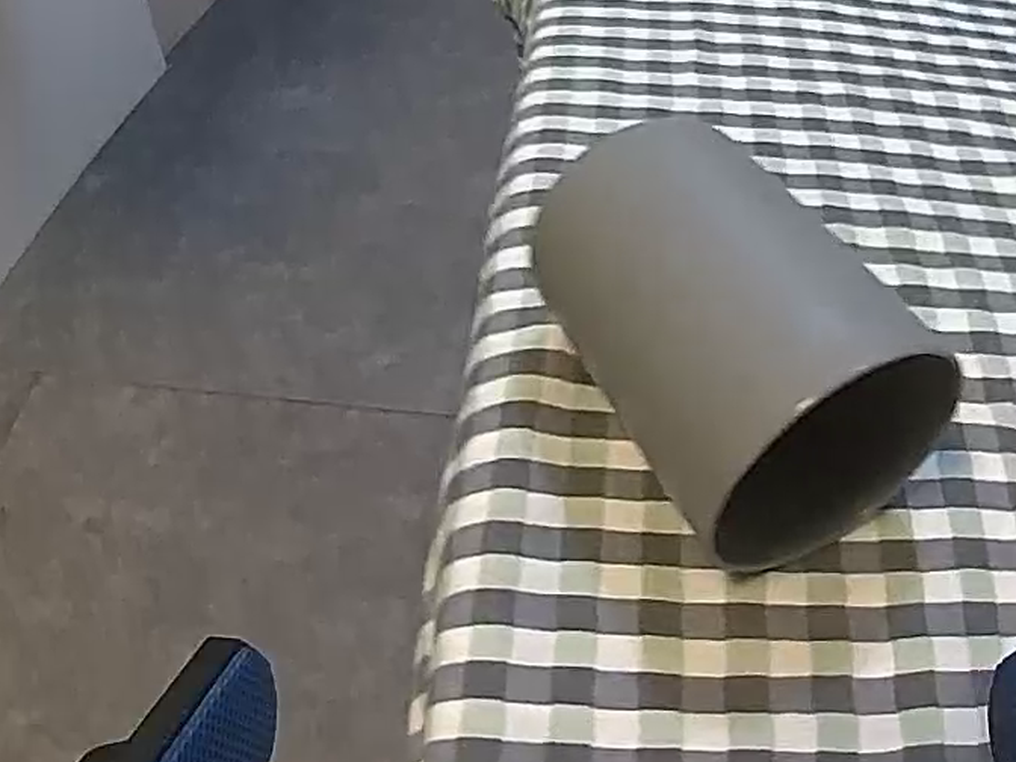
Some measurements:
<question>Is the gray cup over 120 millimeters across? (yes/no)</question>
<answer>no</answer>
<question>which way would the gray cup have to go, left or right, to be in the middle of the frame horizontally?</question>
<answer>left</answer>
